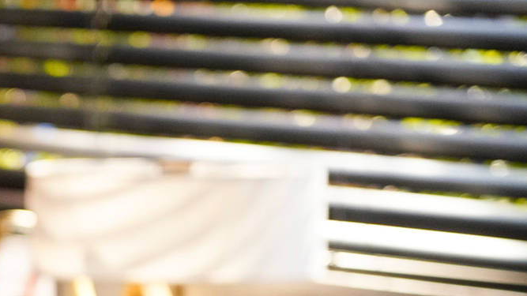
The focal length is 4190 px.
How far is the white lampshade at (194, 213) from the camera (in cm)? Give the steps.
Edges: (25, 205), (325, 205)
Real size ~ 26.8 cm
Size in pixels = 325 - 25 = 300 px
Depth = focal length * real size / size in pixels = 4190 * 26.8 / 300 = 374.3 cm
